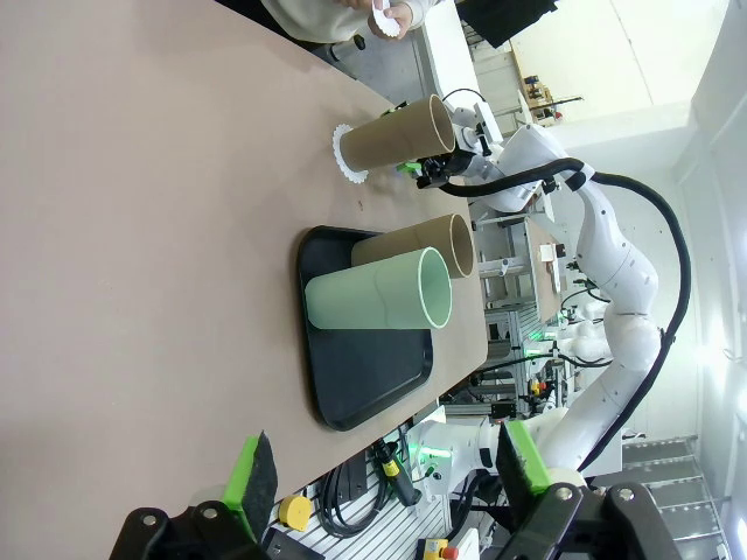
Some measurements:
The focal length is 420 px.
At its longest, the mint green cup at (400, 292) measures roughly 17.2cm.
The estimated depth of the mint green cup at (400, 292) from the camera is 42.0cm.
The mint green cup at (400, 292) has a width of 7.2cm.
